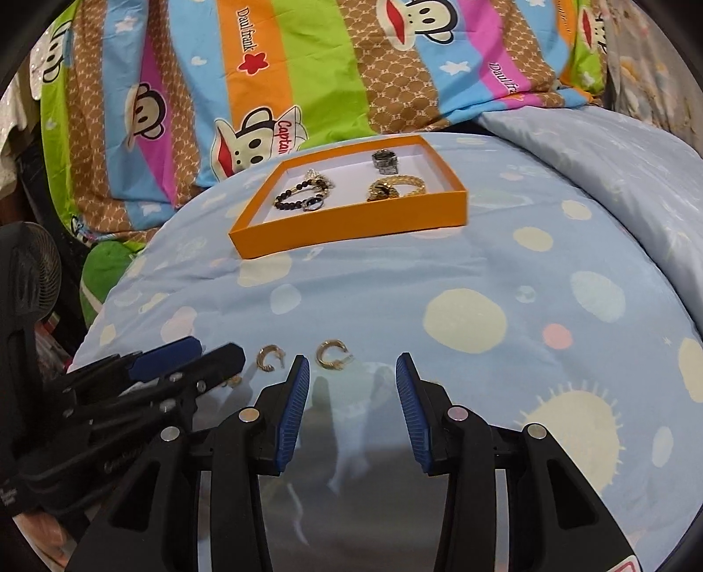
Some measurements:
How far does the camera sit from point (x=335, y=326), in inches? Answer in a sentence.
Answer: Relative to the camera, point (x=335, y=326) sits at a depth of 6.5 in.
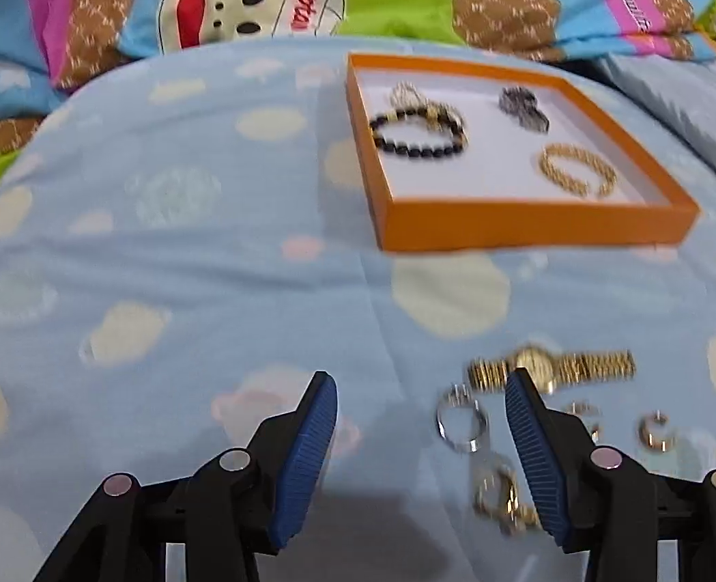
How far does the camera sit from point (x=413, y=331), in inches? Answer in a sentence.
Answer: Relative to the camera, point (x=413, y=331) sits at a depth of 6.7 in.
